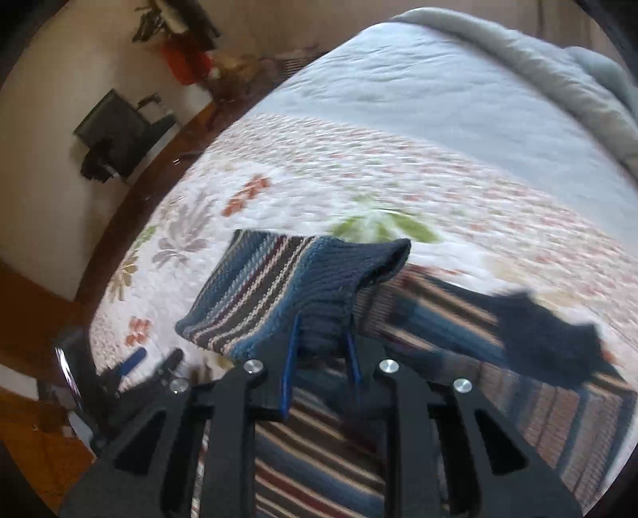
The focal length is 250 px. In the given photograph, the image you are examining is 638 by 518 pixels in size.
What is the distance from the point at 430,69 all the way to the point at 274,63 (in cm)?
181.2

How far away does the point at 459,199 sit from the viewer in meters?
0.313

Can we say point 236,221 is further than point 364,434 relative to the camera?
Yes

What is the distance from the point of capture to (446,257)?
27.9 cm

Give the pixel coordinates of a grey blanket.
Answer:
(538, 67)

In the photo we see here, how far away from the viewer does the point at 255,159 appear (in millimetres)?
466

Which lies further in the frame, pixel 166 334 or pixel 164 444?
pixel 166 334

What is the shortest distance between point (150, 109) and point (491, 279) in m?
2.109

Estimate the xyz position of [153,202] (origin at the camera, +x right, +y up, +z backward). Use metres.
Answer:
(-1.329, 0.476, -1.560)

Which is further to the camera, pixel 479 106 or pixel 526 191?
pixel 479 106

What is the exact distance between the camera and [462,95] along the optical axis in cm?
41.8

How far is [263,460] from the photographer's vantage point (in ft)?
0.695

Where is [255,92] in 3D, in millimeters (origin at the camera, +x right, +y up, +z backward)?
(-600, 1547, -1772)

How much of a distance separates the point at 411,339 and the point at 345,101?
541mm

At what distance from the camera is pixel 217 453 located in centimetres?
4.4

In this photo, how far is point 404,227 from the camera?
312 mm

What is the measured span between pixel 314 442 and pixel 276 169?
1.418 ft

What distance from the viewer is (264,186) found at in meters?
0.413
